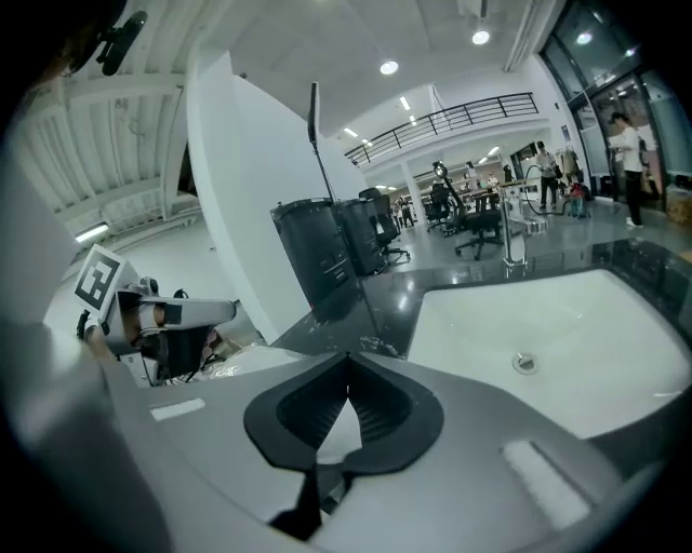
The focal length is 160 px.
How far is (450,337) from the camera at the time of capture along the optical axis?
0.21m

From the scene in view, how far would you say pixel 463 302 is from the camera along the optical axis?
0.872ft

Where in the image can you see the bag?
[222, 369]

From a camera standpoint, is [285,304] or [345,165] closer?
[285,304]

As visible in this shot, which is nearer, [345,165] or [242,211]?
[242,211]

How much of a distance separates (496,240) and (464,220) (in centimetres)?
48.1

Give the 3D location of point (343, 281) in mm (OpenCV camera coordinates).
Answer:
(-40, 53, 1326)

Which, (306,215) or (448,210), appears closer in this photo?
(306,215)

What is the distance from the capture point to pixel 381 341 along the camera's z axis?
9.64 inches

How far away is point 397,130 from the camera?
4.61m

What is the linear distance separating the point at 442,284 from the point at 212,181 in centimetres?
88.8

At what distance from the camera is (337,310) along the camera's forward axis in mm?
390

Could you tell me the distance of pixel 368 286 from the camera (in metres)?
0.47

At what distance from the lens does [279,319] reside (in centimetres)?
71.2

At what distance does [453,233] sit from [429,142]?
3578 millimetres

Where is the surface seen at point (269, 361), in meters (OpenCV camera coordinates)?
(-0.130, 0.144, 0.238)

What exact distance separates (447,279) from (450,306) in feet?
0.34

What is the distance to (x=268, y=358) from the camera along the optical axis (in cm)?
24.7
